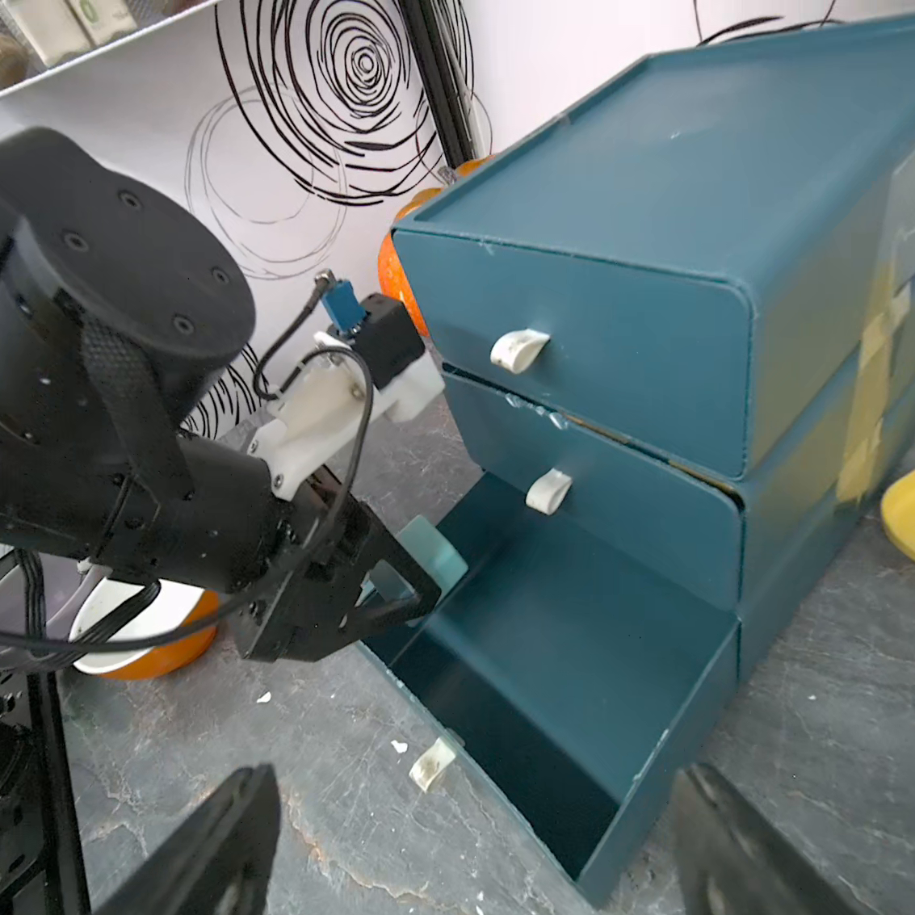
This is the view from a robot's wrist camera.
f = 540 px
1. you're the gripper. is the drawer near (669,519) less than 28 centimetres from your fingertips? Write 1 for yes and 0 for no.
1
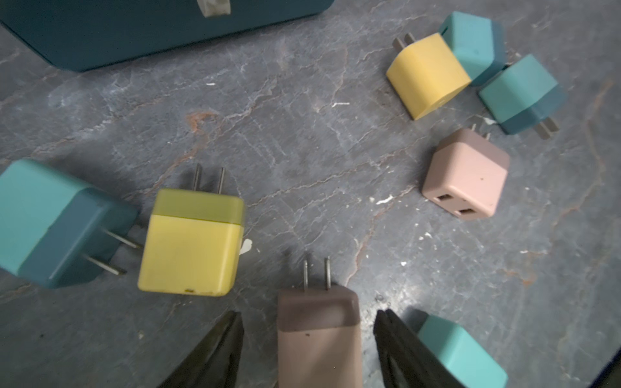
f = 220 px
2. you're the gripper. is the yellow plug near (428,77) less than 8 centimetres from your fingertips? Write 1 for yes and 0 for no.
0
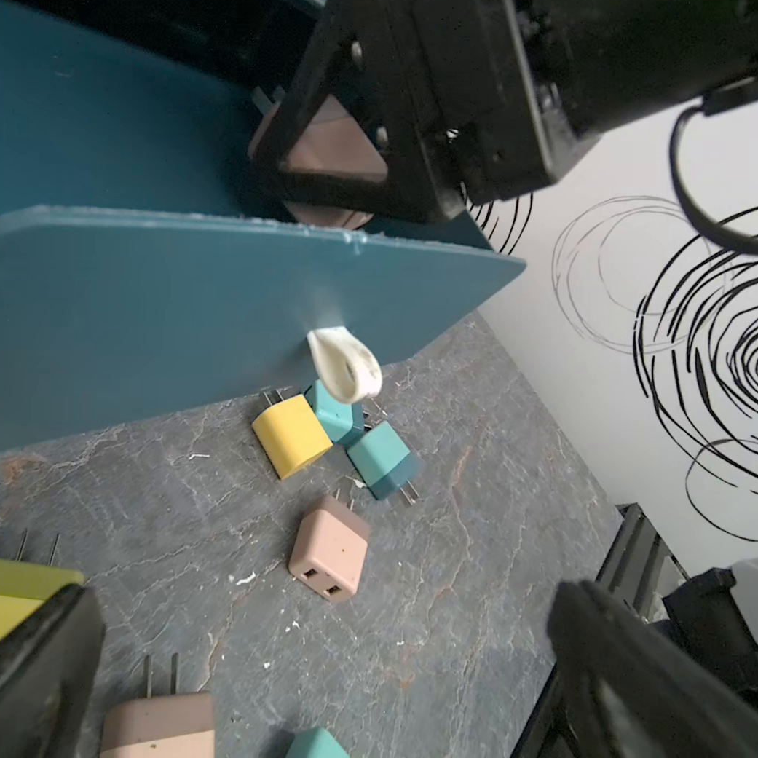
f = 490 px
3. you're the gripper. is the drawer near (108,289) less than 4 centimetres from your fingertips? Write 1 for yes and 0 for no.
0
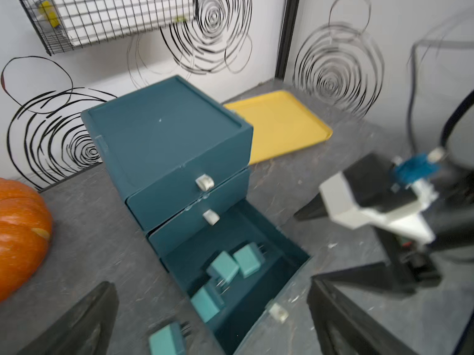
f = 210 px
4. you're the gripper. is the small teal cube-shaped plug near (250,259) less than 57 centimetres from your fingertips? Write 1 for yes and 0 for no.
1
